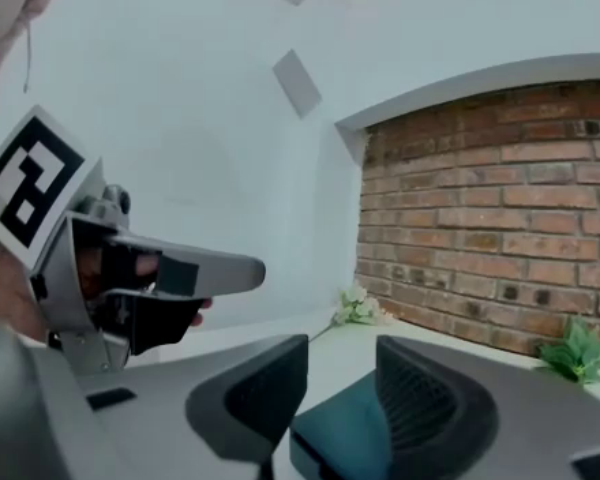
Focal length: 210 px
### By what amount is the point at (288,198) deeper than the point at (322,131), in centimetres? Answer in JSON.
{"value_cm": 9.8}

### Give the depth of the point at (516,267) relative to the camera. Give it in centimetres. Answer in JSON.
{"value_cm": 30.7}

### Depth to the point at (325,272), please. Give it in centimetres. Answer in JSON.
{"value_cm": 68.2}

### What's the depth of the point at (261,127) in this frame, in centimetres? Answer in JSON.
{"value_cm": 68.7}

